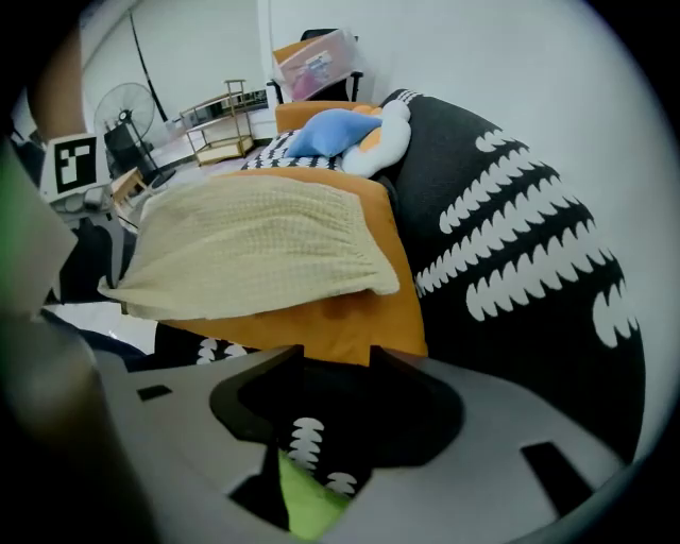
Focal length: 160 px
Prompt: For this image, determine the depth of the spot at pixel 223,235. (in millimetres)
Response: 155mm.

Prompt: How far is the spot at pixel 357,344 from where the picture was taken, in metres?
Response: 0.153m.

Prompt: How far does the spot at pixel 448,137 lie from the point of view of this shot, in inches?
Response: 8.7in.

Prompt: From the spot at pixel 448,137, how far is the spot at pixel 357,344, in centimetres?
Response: 39.2cm.

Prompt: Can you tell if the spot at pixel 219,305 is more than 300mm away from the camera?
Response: No.

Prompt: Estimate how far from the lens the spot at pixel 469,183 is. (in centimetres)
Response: 18.0cm.

